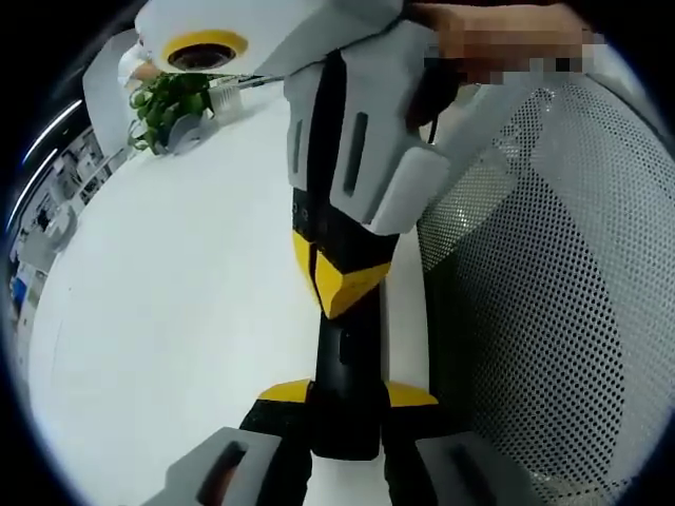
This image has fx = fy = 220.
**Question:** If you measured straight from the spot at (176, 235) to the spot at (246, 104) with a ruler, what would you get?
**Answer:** Roughly 0.679 m.

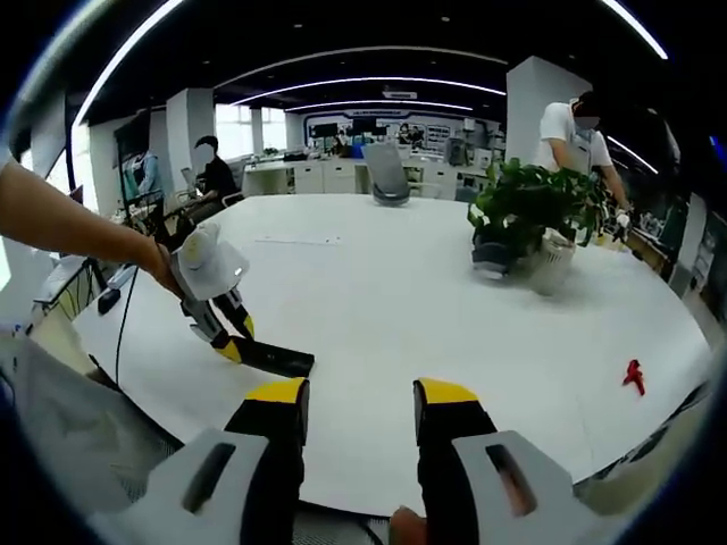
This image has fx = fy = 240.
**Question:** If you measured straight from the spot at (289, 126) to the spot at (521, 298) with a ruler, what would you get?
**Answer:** Roughly 6.260 m.

